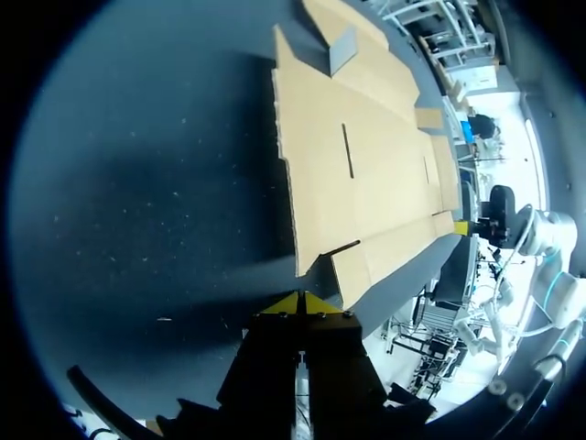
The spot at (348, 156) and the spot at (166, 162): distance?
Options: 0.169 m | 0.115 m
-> 0.115 m
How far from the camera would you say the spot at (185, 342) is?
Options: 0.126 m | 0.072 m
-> 0.072 m
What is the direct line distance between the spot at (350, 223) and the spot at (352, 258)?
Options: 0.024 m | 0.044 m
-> 0.024 m
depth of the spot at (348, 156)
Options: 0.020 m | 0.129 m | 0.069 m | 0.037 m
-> 0.129 m
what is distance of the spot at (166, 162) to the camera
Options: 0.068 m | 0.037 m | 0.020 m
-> 0.068 m
